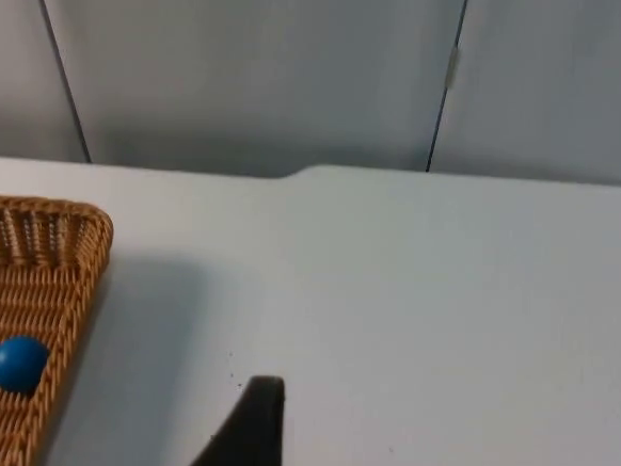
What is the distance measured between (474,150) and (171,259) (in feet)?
1.157

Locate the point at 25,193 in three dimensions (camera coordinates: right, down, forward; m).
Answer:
(-0.297, -0.041, 0.685)

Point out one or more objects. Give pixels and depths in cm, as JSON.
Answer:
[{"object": "ball", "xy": [18, 362], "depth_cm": 49.0}, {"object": "basket", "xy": [44, 262], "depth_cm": 60.0}]

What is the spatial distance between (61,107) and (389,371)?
46.7 cm

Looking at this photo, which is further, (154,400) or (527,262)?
(527,262)

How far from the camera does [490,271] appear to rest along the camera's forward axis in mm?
628

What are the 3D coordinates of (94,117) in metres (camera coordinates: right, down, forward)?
(-0.242, -0.129, 0.738)

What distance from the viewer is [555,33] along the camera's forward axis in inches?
24.49

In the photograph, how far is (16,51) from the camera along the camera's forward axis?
68.5 cm

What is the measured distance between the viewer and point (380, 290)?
23.93 inches

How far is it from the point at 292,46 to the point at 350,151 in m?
0.144

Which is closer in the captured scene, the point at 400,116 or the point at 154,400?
the point at 154,400

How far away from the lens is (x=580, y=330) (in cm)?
58.3

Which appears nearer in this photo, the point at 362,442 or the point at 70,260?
the point at 362,442

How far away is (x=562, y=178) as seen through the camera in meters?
0.749

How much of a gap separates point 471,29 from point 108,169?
40.2 centimetres

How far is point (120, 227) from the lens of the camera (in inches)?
25.79

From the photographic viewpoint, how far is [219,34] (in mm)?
652
